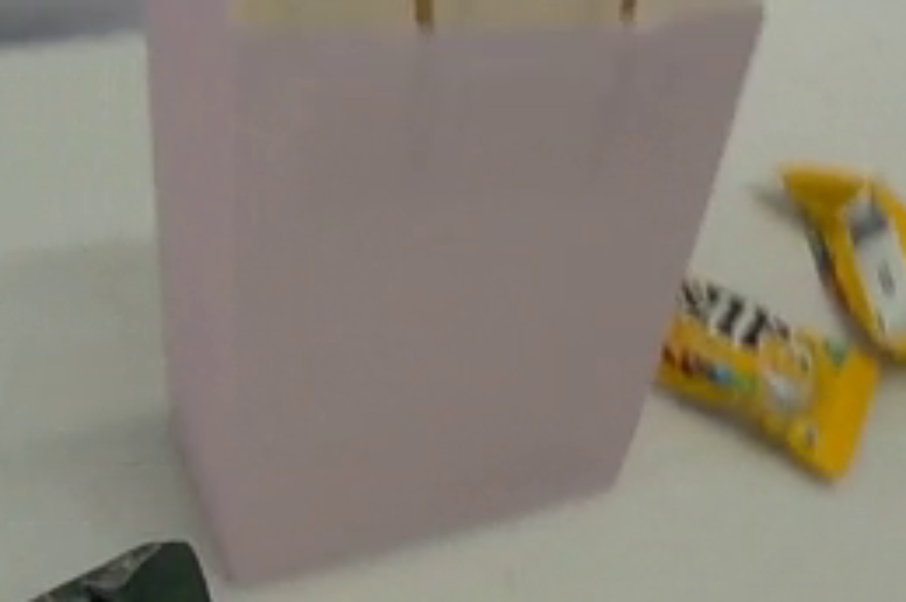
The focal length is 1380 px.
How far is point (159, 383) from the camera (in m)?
0.518
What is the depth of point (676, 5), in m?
0.384
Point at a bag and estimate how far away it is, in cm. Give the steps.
Position in the image: (446, 131)
Edges: (152, 77), (743, 77)
Size in pixels = 743 − 152 = 591 px
Actual size ≈ 16.3 cm
Distance = focal length × actual size ÷ size in pixels = 1380 × 16.3 ÷ 591 = 38.1 cm
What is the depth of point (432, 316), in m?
0.409
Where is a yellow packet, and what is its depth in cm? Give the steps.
Position in the image: (732, 358)
Edges: (744, 420), (789, 325)
Size in pixels = √((789 − 744)² + (420 − 325)²) = 105 px
Actual size ≈ 4.4 cm
Distance = focal length × actual size ÷ size in pixels = 1380 × 4.4 ÷ 105 = 57.8 cm
